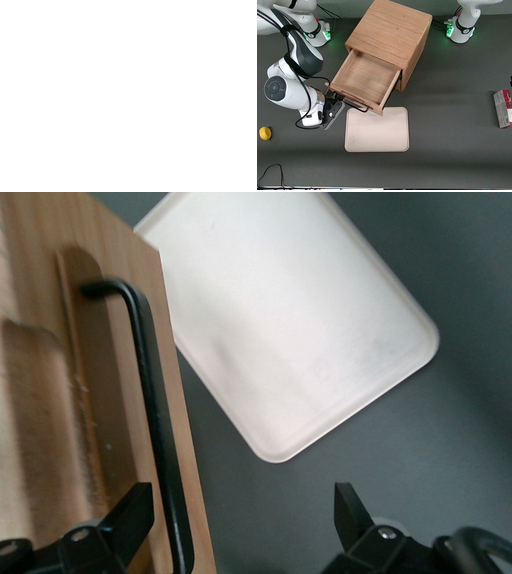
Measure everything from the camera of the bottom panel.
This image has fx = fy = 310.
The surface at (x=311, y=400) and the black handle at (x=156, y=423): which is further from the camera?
surface at (x=311, y=400)
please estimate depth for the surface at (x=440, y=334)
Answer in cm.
37.5
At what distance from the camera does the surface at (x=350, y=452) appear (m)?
0.404
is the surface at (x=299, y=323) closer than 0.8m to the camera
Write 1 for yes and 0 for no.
1
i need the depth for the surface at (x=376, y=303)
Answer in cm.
38.7
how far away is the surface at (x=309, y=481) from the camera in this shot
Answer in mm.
416
